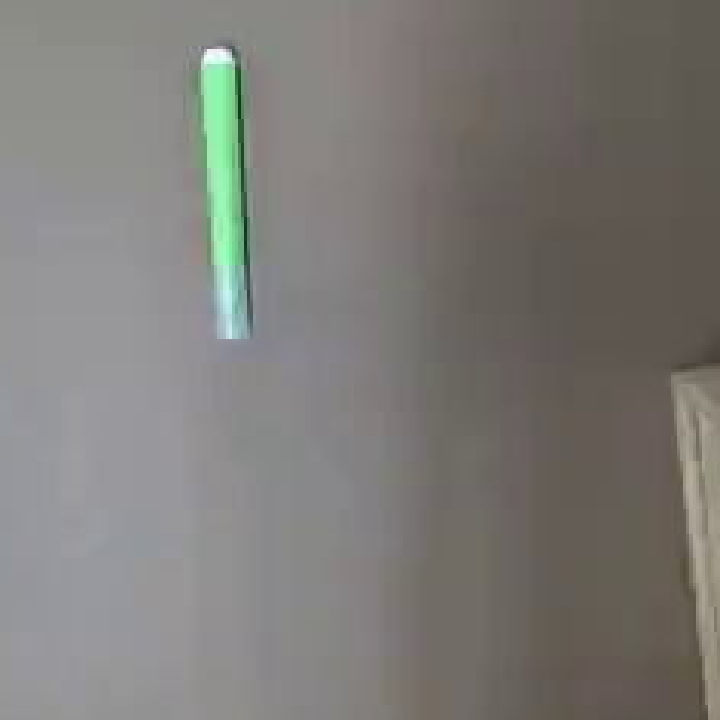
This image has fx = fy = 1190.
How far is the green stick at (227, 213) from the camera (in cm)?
55.2
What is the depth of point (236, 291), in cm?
56.4
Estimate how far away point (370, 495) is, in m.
0.58
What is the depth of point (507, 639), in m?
0.60
